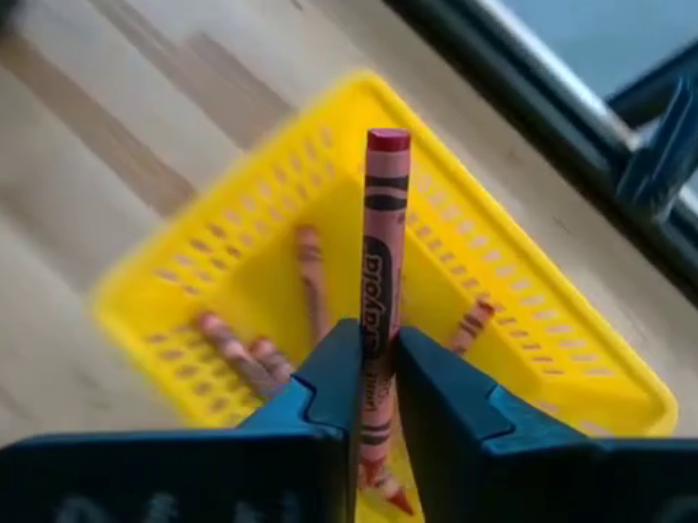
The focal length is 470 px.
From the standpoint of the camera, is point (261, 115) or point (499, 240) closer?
point (499, 240)

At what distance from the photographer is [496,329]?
0.199 meters

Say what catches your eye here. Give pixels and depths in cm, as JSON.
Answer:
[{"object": "yellow bin", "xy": [496, 314], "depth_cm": 19.3}, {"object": "red crayon", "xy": [378, 238], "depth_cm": 9.1}]

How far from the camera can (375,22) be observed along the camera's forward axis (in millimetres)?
216

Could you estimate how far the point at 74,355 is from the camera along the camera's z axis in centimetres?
18.1

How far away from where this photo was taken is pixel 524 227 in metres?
0.215

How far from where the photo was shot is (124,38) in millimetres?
199

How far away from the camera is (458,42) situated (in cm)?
21.0

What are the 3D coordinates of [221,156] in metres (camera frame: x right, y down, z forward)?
(-0.054, -0.045, 0.199)

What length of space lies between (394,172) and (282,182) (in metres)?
0.083

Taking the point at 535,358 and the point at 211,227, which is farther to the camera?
the point at 535,358

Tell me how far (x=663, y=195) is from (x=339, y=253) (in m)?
0.134

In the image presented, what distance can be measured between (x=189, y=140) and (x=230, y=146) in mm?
17

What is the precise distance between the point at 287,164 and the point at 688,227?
0.177m

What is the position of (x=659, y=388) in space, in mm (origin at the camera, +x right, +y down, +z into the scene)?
(100, 41, 151)

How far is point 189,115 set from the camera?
199 millimetres

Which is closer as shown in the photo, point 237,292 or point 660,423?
point 660,423

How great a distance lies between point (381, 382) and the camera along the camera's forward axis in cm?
10.2
